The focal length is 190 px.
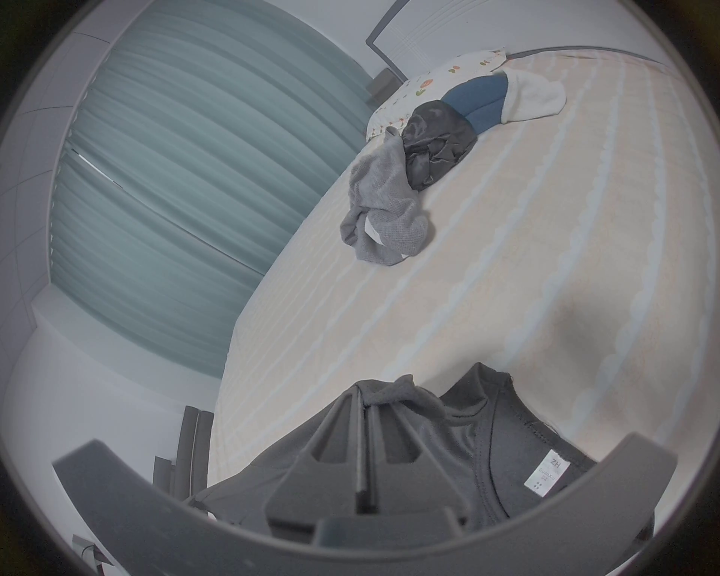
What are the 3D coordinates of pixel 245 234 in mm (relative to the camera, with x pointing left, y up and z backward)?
(866, 405, -1313)

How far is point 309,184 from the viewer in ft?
4.160

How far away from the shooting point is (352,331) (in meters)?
0.293

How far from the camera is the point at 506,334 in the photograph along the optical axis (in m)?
0.141

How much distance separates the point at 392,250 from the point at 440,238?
2.82 inches

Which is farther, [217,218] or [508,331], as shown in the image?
[217,218]

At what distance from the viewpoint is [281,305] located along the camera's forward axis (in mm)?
618

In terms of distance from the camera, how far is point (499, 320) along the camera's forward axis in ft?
0.497

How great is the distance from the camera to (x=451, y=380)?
0.158 metres

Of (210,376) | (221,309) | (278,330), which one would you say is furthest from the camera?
(210,376)

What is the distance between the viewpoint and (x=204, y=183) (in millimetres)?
1027

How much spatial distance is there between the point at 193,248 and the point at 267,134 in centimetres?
102.2

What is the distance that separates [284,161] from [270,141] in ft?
0.556

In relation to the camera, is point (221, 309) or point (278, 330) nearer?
point (278, 330)

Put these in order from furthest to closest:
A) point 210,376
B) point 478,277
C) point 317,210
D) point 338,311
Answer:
point 210,376, point 317,210, point 338,311, point 478,277

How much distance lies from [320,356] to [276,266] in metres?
0.861

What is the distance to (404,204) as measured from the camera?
25.2 centimetres

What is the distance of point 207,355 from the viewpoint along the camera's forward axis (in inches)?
71.77

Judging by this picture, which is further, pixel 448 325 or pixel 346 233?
pixel 346 233

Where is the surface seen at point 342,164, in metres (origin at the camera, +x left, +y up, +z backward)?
(0.125, 0.901, -1.264)

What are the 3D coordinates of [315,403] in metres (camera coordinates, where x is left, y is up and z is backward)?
(0.069, -0.179, -0.271)

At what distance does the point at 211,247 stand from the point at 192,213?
0.306 meters

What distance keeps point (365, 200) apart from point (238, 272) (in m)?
1.524
